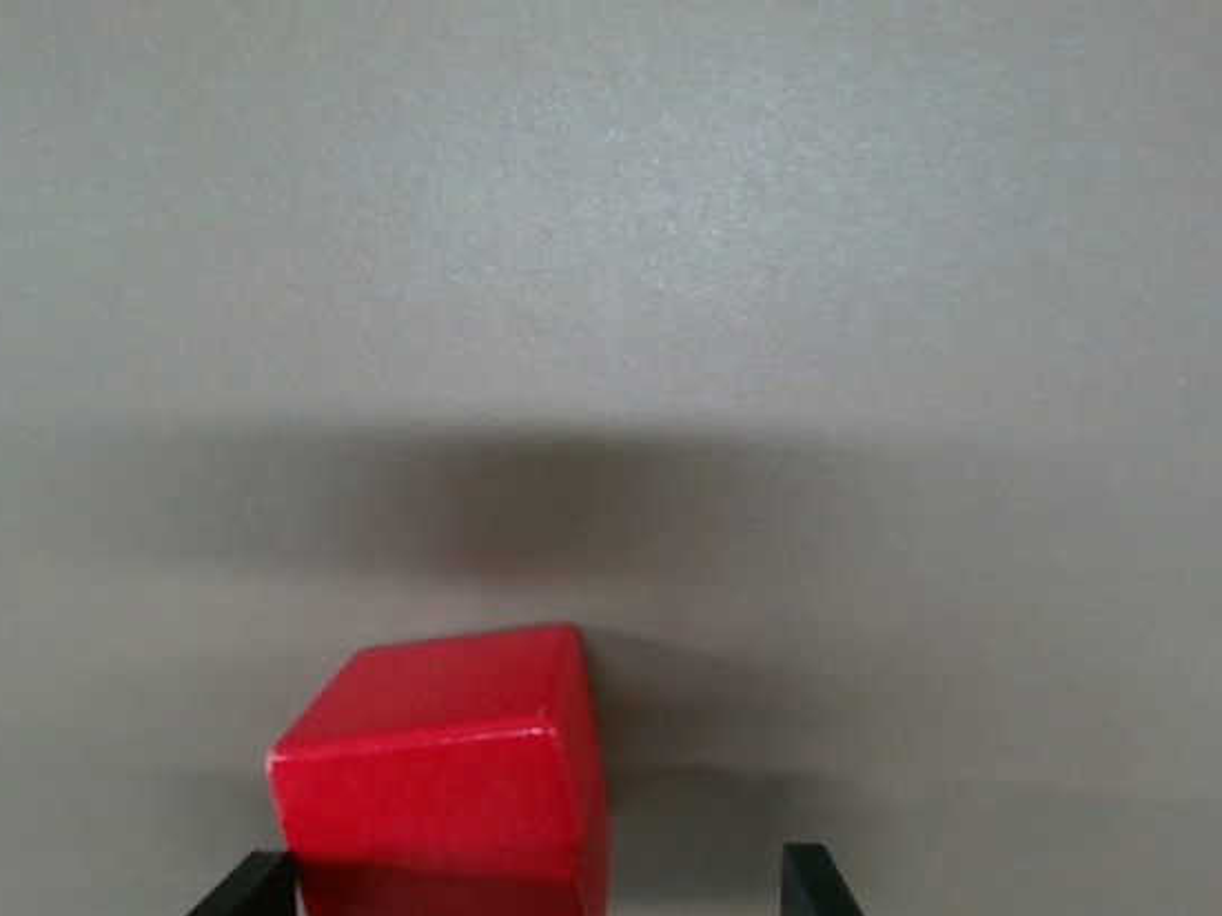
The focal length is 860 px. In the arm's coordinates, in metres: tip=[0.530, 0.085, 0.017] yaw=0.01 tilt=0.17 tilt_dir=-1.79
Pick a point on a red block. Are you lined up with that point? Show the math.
Red block: pixel (444, 810)
Going straight down, the gripper lands at: (540, 867)
Offset right in the picture ≈ -0.014 m
Offset up in the picture ≈ 0.023 m
Picture right, in the arm's axes = (cos(yaw), sin(yaw)) = (cos(0.01), sin(0.01)) = (1.000, 0.010)
Picture up, in the arm's axes = (-sin(yaw), cos(yaw)) = (-0.010, 1.000)
Move = offset right * picture right + offset up * picture up = -0.014 * (1.000, 0.010) + 0.023 * (-0.010, 1.000) = (-0.014, 0.023) m
New position = tip + move = (0.530, 0.085) + (-0.014, 0.023) = (0.516, 0.108) m
Distance to move = sqrt((-0.014)^2 + 0.023^2) = 0.027 m
Lined up (within 0.02 m)? 0.027 >= 0.02, so no
